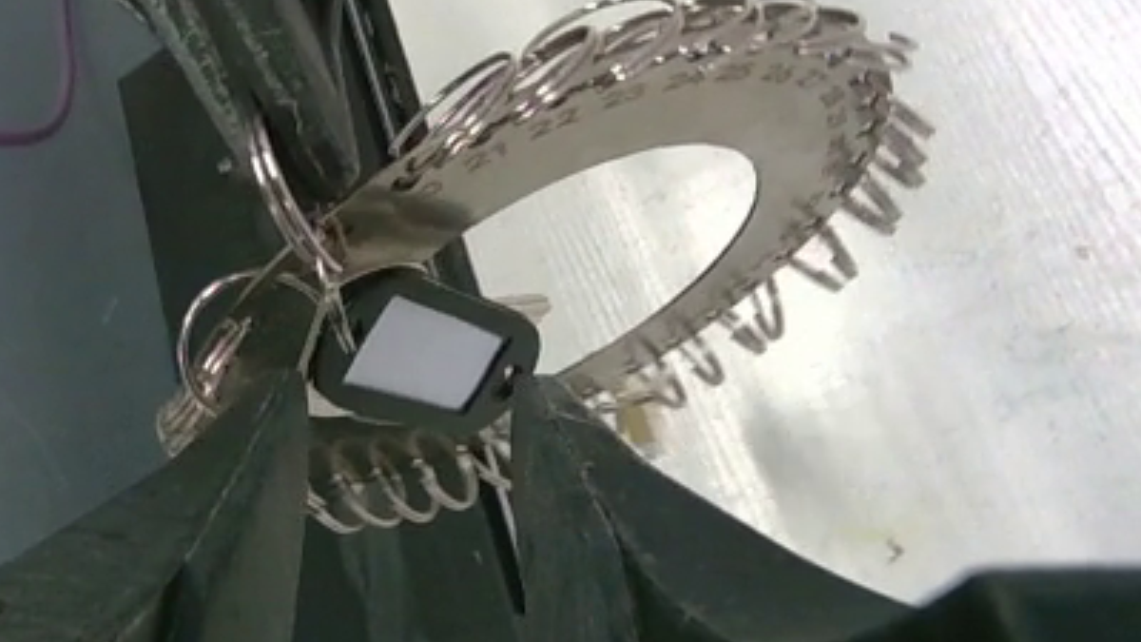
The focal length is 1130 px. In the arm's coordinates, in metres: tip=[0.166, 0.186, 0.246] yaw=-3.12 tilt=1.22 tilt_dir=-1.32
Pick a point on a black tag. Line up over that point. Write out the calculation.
Black tag: at (437, 358)
Where the gripper would land: (455, 410)
Offset right in the image: about 0.000 m
Offset up in the image: about 0.007 m
Image right, in the arm's axes = (cos(yaw), sin(yaw)) = (cos(-3.12), sin(-3.12)) = (-1.000, -0.022)
Image up, in the arm's axes = (-sin(yaw), cos(yaw)) = (0.022, -1.000)
Move = offset right * image right + offset up * image up = 0.000 * (-1.000, -0.022) + 0.007 * (0.022, -1.000) = (0.000, -0.007) m
Target = tip + move = (0.166, 0.186) + (0.000, -0.007) = (0.166, 0.179) m
Distance to move = sqrt(0.000^2 + (-0.007)^2) = 0.007 m
Lined up to begin with (within 0.02 m)? 0.007 < 0.02, so yes
